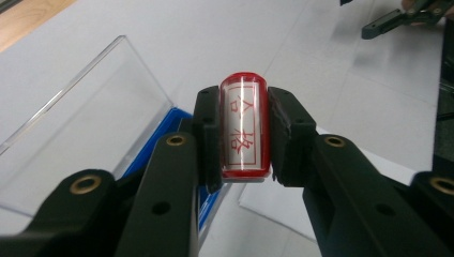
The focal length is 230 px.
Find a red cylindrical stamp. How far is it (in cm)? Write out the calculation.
Position in the image: (244, 131)
Endpoints: (243, 73), (245, 179)
Span in pixels = sqrt((245 - 243)**2 + (179 - 73)**2) = 106 px
True span ~ 4.8 cm
Depth = focal length * true span / span in pixels = 230 * 4.8 / 106 = 10.4 cm
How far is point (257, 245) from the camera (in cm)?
19.6
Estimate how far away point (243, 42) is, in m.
0.313
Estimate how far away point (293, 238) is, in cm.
20.0
